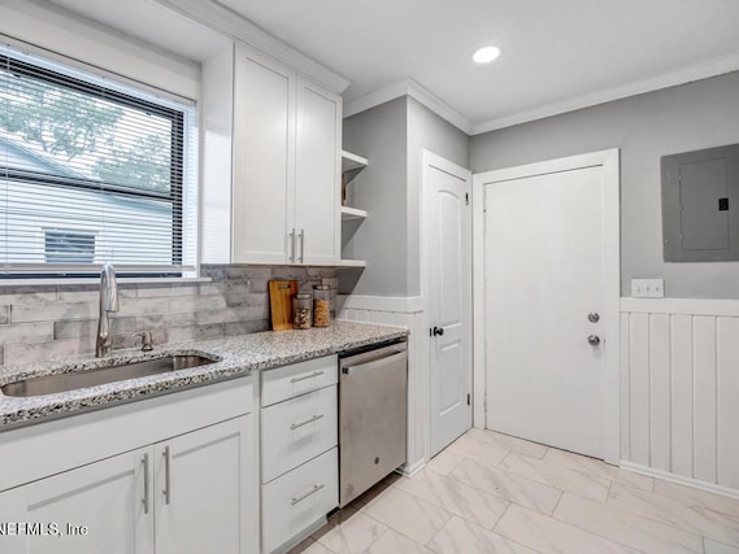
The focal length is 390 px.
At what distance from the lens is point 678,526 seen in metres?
1.99

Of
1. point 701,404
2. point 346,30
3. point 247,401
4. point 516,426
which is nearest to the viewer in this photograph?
point 247,401

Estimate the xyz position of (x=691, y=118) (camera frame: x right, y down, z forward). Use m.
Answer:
(1.91, -0.94, 2.38)

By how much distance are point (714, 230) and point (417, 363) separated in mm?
1862

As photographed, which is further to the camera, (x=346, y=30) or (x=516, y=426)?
(x=516, y=426)

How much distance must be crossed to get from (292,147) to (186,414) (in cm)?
147

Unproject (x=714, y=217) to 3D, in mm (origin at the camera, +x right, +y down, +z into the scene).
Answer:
(1965, -341, 2290)

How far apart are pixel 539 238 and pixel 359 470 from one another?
6.61ft

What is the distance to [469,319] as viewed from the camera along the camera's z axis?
312 centimetres

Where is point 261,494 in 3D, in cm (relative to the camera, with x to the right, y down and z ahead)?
(-45, 92, 161)

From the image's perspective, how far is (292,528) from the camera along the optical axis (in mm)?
1725

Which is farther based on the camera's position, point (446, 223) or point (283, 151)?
point (446, 223)

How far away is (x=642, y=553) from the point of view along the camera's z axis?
1794mm

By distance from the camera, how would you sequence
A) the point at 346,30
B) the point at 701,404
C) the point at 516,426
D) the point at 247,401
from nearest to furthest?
the point at 247,401, the point at 346,30, the point at 701,404, the point at 516,426

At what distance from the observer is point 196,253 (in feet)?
6.64

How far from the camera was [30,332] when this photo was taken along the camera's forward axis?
149 centimetres

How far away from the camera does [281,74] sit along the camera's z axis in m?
2.08

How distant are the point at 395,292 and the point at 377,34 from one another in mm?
1442

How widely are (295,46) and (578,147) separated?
6.50 feet

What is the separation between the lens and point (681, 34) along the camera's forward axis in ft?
6.65

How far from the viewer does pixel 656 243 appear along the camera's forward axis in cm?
246

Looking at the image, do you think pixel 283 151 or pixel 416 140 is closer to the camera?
pixel 283 151

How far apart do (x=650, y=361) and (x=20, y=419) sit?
10.0ft
